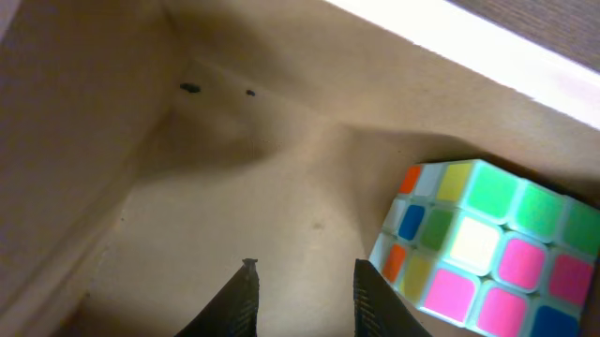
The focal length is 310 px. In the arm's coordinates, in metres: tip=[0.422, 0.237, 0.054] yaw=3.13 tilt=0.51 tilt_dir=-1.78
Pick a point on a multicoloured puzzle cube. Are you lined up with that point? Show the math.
Multicoloured puzzle cube: pixel (484, 253)
Spot straight below the gripper: (284, 243)
Error right in the picture ≈ 0.065 m
Error up in the picture ≈ 0.007 m, ignoring height (the point only appears below the landing spot because of the viewpoint)
Picture right, in the arm's axes = (cos(yaw), sin(yaw)) = (cos(3.13), sin(3.13)) = (-1.000, 0.012)
Picture up, in the arm's axes = (-sin(yaw), cos(yaw)) = (-0.012, -1.000)
Move = error right × picture right + error up × picture up = 0.065 × (-1.000, 0.012) + 0.007 × (-0.012, -1.000) = (-0.065, -0.006) m
Goal = tip + move = (0.422, 0.237) + (-0.065, -0.006) = (0.357, 0.231) m
Length of the move = √((-0.065)² + (-0.006)²) = 0.065 m
Lined up (within 0.02 m)? 0.065 ≥ 0.02, so no
